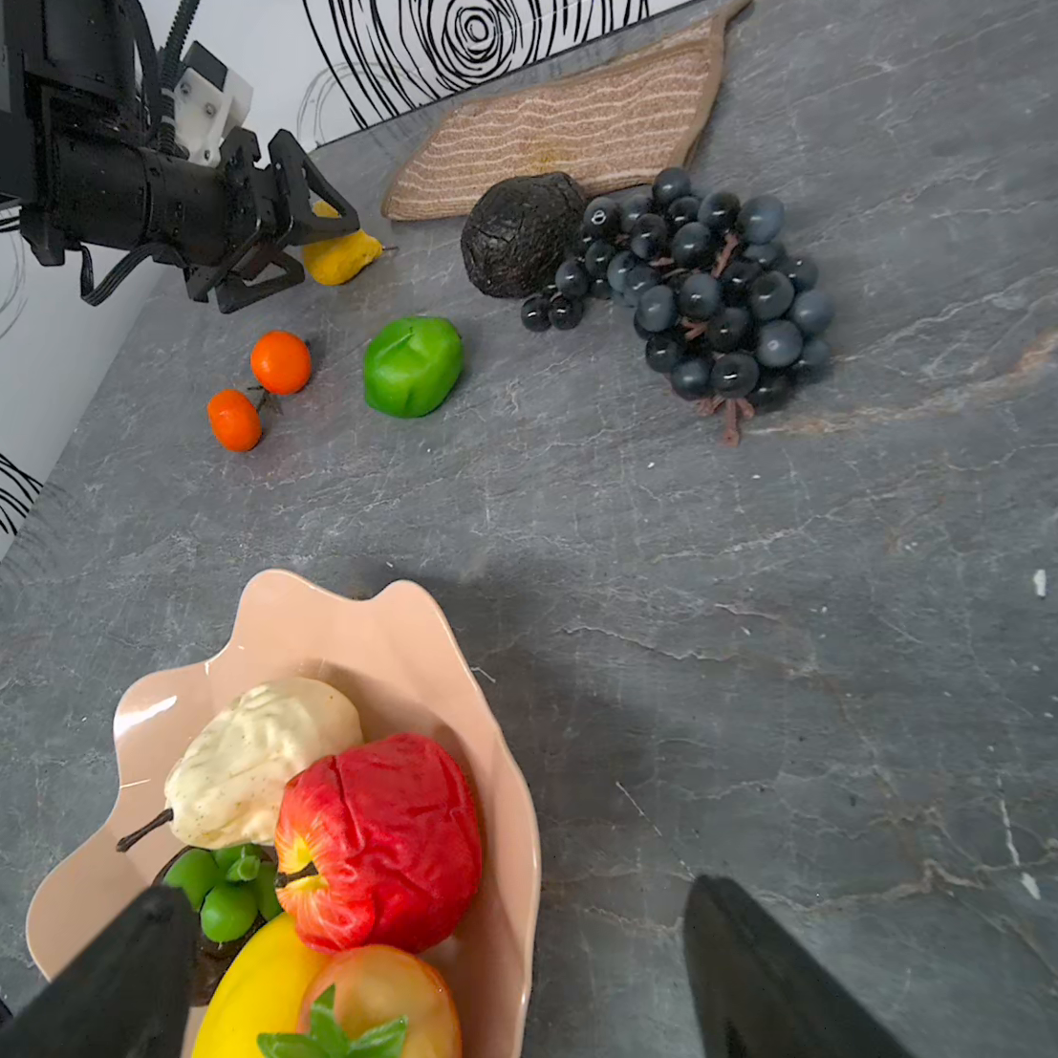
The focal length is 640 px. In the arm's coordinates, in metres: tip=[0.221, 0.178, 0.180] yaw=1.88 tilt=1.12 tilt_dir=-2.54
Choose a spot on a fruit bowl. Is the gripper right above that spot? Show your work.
Fruit bowl: at (377, 647)
Spot straight below the gripper: (690, 951)
Offset right in the image ≈ -0.105 m
Offset up in the image ≈ 0.114 m
Image right, in the arm's axes = (cos(yaw), sin(yaw)) = (cos(1.88), sin(1.88)) = (-0.304, 0.953)
Image up, in the arm's axes = (-sin(yaw), cos(yaw)) = (-0.953, -0.304)
Move = offset right * image right + offset up * image up = -0.105 * (-0.304, 0.953) + 0.114 * (-0.953, -0.304) = (-0.077, -0.135) m
New position = tip + move = (0.221, 0.178) + (-0.077, -0.135) = (0.144, 0.043) m
Length of the move = sqrt((-0.077)^2 + (-0.135)^2) = 0.155 m
Lined up (within 0.02 m)? 0.155 >= 0.02, so no
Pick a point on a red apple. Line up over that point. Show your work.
Red apple: at (377, 814)
Spot straight below the gripper: (690, 951)
Offset right in the image ≈ -0.074 m
Offset up in the image ≈ 0.036 m
Image right, in the arm's axes = (cos(yaw), sin(yaw)) = (cos(1.88), sin(1.88)) = (-0.304, 0.953)
Image up, in the arm's axes = (-sin(yaw), cos(yaw)) = (-0.953, -0.304)
Move = offset right * image right + offset up * image up = -0.074 * (-0.304, 0.953) + 0.036 * (-0.953, -0.304) = (-0.012, -0.081) m
New position = tip + move = (0.221, 0.178) + (-0.012, -0.081) = (0.209, 0.097) m
Length of the move = sqrt((-0.012)^2 + (-0.081)^2) = 0.082 m
Lined up to begin with (within 0.02 m)? 0.082 >= 0.02, so no
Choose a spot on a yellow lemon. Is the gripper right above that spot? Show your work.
Yellow lemon: at (262, 1005)
Spot straight below the gripper: (690, 951)
Offset right in the image ≈ -0.126 m
Offset up in the image ≈ -0.013 m
Image right, in the arm's axes = (cos(yaw), sin(yaw)) = (cos(1.88), sin(1.88)) = (-0.304, 0.953)
Image up, in the arm's axes = (-sin(yaw), cos(yaw)) = (-0.953, -0.304)
Move = offset right * image right + offset up * image up = -0.126 * (-0.304, 0.953) + (-0.013) * (-0.953, -0.304) = (0.051, -0.116) m
New position = tip + move = (0.221, 0.178) + (0.051, -0.116) = (0.272, 0.062) m
Length of the move = sqrt(0.051^2 + (-0.116)^2) = 0.127 m
Lined up (within 0.02 m)? 0.127 >= 0.02, so no
